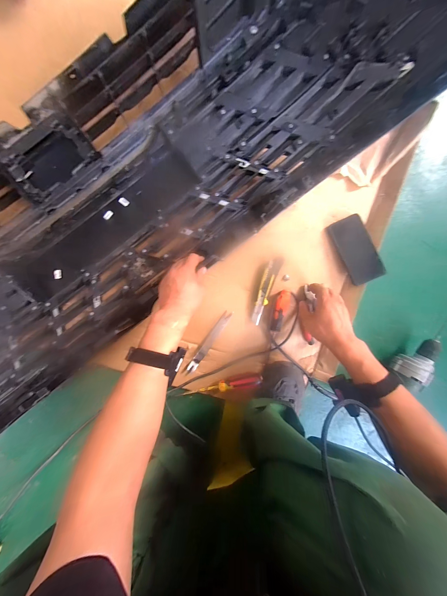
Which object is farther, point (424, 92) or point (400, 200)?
point (400, 200)

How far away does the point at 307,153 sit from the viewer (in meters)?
0.458

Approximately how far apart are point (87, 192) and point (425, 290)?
2.819 feet

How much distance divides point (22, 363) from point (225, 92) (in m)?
0.718

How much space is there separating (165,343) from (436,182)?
779 millimetres

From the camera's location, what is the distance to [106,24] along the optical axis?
503mm

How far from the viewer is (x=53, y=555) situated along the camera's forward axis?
185mm

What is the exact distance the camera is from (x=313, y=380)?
51.1 centimetres

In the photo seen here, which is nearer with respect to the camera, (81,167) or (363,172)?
(81,167)

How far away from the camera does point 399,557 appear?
14.2 centimetres

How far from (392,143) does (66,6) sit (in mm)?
800

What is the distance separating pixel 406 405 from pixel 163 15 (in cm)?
81.2

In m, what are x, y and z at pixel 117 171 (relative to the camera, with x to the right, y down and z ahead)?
(-0.239, -0.285, 0.465)

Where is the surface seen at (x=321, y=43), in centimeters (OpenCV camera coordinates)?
(18.4, -47.5, 38.5)

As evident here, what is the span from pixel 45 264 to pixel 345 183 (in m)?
0.756

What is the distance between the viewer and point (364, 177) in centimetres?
50.6

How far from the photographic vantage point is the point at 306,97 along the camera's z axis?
41.9 centimetres

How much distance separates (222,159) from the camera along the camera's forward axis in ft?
1.447

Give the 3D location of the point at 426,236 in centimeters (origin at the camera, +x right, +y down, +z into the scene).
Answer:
(53.9, -16.4, 54.8)

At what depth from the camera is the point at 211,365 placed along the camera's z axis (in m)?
0.514

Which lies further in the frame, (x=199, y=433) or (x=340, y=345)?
(x=199, y=433)
